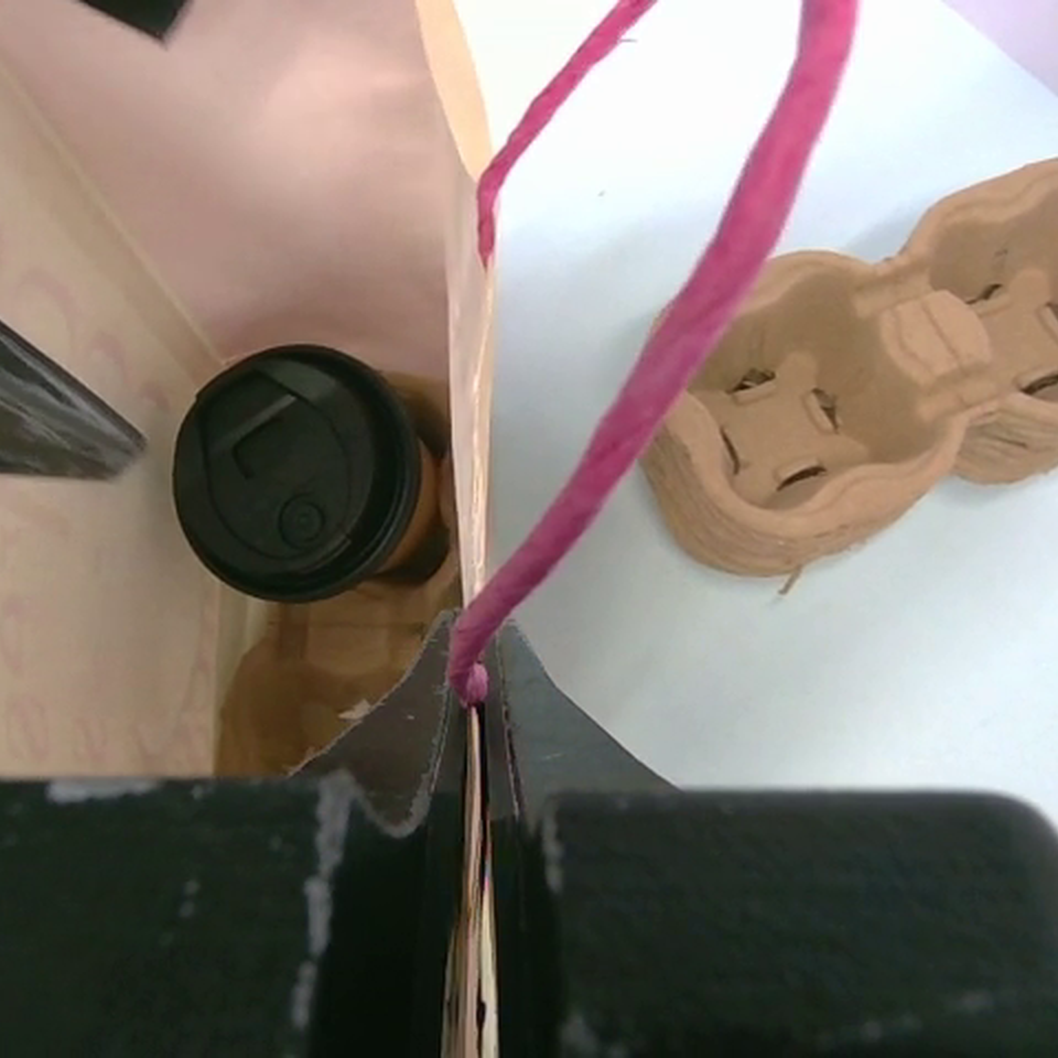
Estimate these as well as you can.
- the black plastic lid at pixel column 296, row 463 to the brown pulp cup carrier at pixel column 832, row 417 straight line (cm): 21.3
